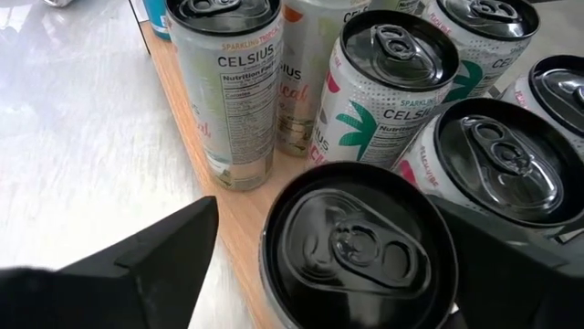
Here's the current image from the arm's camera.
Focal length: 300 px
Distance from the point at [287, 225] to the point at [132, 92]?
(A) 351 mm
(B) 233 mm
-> A
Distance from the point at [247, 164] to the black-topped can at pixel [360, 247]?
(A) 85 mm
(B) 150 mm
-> B
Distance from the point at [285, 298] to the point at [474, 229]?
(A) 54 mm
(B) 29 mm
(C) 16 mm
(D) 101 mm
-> A
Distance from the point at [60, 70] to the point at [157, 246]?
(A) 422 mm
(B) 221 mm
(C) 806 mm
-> A
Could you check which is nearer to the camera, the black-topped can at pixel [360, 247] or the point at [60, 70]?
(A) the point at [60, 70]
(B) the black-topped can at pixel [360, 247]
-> B
